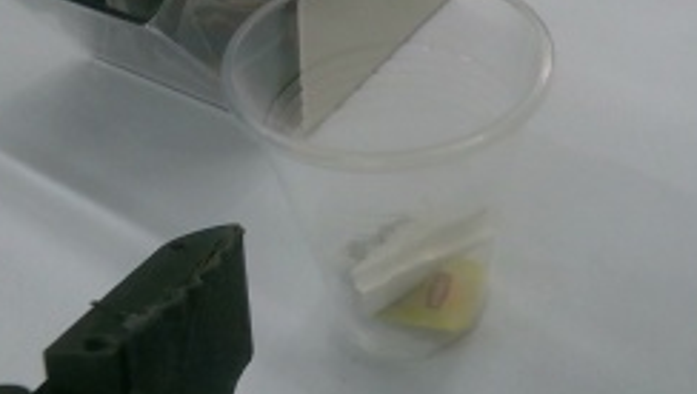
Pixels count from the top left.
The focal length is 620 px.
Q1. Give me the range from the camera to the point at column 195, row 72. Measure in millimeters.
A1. Maybe 235 millimeters.

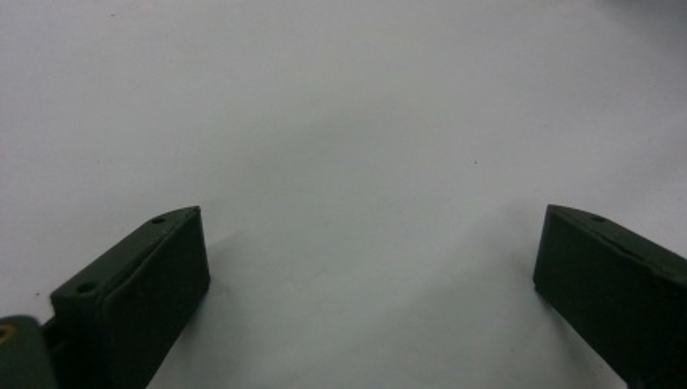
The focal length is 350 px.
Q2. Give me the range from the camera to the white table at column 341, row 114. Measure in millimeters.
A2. Maybe 160 millimeters.

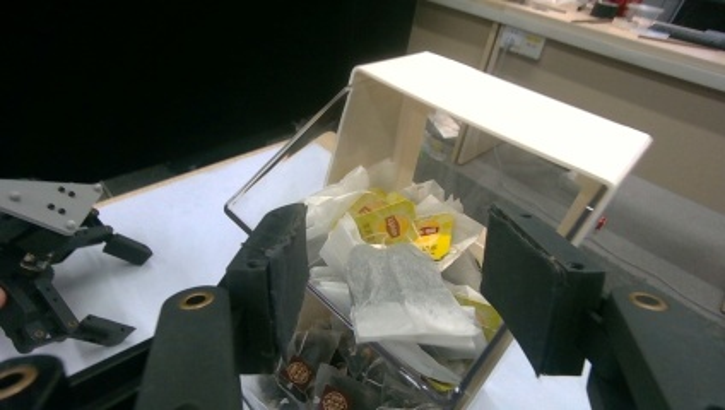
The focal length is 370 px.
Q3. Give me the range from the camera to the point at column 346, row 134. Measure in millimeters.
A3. Maybe 219 millimeters.

